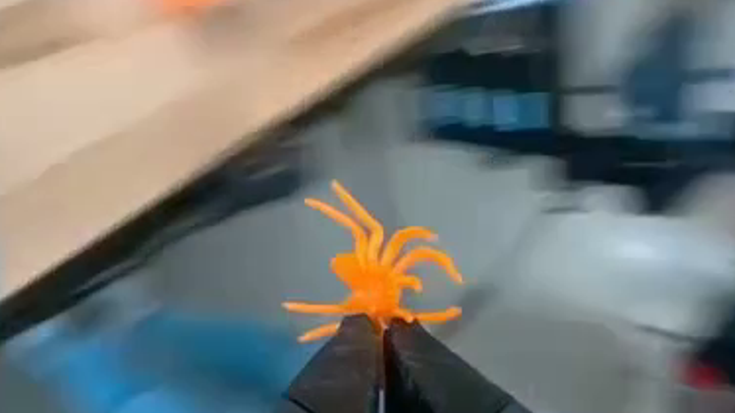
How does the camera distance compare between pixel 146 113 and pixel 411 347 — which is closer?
pixel 411 347

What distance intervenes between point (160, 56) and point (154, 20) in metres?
0.02

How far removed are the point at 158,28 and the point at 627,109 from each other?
56.9 centimetres

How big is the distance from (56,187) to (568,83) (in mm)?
595

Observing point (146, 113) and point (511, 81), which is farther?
point (511, 81)

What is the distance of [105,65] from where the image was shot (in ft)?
1.17

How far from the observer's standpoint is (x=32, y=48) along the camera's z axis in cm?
32.4

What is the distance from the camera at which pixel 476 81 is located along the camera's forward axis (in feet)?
2.63

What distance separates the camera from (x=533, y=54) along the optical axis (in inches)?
29.74

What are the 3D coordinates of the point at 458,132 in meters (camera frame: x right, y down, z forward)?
(0.119, -0.096, 0.857)

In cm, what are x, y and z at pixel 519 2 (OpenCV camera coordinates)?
(14.7, -19.7, 64.1)

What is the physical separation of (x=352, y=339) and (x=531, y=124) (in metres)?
0.74

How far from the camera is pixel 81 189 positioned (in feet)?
1.18

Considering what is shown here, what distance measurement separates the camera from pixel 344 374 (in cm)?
7.9

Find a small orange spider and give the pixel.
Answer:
[376, 266]

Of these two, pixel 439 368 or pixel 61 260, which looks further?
pixel 61 260

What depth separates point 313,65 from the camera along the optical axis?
0.49 m

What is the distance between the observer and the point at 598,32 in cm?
71.9
